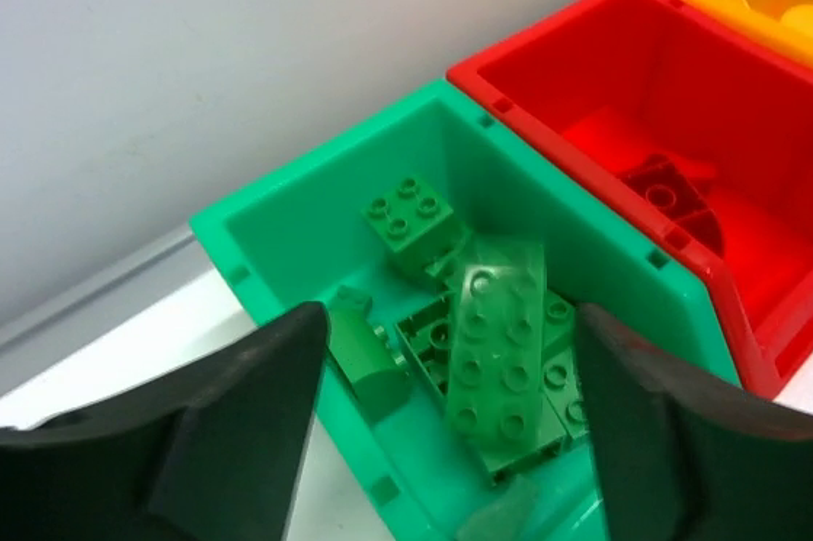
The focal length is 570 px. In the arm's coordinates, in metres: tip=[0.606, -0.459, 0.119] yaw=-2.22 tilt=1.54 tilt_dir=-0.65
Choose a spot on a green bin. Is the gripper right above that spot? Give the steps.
Green bin: at (313, 194)
Spot straight below the gripper: (462, 404)
Gap right in the picture ≈ -0.058 m
Gap up in the picture ≈ 0.079 m
Picture right, in the arm's axes = (cos(yaw), sin(yaw)) = (cos(-2.22), sin(-2.22)) = (-0.605, -0.797)
Picture up, in the arm's axes = (-sin(yaw), cos(yaw)) = (0.797, -0.605)
Move = gap right * picture right + gap up * picture up = -0.058 * (-0.605, -0.797) + 0.079 * (0.797, -0.605) = (0.098, -0.002) m
Target = tip + move = (0.606, -0.459) + (0.098, -0.002) = (0.704, -0.461) m
Distance to move = sqrt(0.098^2 + (-0.002)^2) = 0.098 m
Lined up (within 0.02 m)? 0.098 >= 0.02, so no
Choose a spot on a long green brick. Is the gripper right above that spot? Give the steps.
Long green brick: at (495, 346)
Spot straight below the gripper: (462, 404)
Gap right in the picture ≈ 0.012 m
Gap up in the picture ≈ 0.019 m
Picture right, in the arm's axes = (cos(yaw), sin(yaw)) = (cos(-2.22), sin(-2.22)) = (-0.605, -0.797)
Picture up, in the arm's axes = (-sin(yaw), cos(yaw)) = (0.797, -0.605)
Move = gap right * picture right + gap up * picture up = 0.012 * (-0.605, -0.797) + 0.019 * (0.797, -0.605) = (0.008, -0.021) m
Target = tip + move = (0.606, -0.459) + (0.008, -0.021) = (0.614, -0.480) m
Distance to move = sqrt(0.008^2 + (-0.021)^2) = 0.022 m
Lined up (within 0.02 m)? 0.022 >= 0.02, so no
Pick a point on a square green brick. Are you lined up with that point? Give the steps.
Square green brick: at (410, 214)
Spot straight below the gripper: (462, 404)
Gap right in the picture ≈ -0.022 m
Gap up in the picture ≈ 0.086 m
Picture right, in the arm's axes = (cos(yaw), sin(yaw)) = (cos(-2.22), sin(-2.22)) = (-0.605, -0.797)
Picture up, in the arm's axes = (-sin(yaw), cos(yaw)) = (0.797, -0.605)
Move = gap right * picture right + gap up * picture up = -0.022 * (-0.605, -0.797) + 0.086 * (0.797, -0.605) = (0.082, -0.034) m
Target = tip + move = (0.606, -0.459) + (0.082, -0.034) = (0.688, -0.493) m
Distance to move = sqrt(0.082^2 + (-0.034)^2) = 0.089 m
Lined up (within 0.02 m)? 0.089 >= 0.02, so no
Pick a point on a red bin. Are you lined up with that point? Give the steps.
Red bin: at (698, 70)
Spot straight below the gripper: (462, 404)
Gap right in the picture ≈ 0.116 m
Gap up in the picture ≈ 0.160 m
Picture right, in the arm's axes = (cos(yaw), sin(yaw)) = (cos(-2.22), sin(-2.22)) = (-0.605, -0.797)
Picture up, in the arm's axes = (-sin(yaw), cos(yaw)) = (0.797, -0.605)
Move = gap right * picture right + gap up * picture up = 0.116 * (-0.605, -0.797) + 0.160 * (0.797, -0.605) = (0.057, -0.189) m
Target = tip + move = (0.606, -0.459) + (0.057, -0.189) = (0.663, -0.648) m
Distance to move = sqrt(0.057^2 + (-0.189)^2) = 0.197 m
Lined up (within 0.02 m)? 0.197 >= 0.02, so no
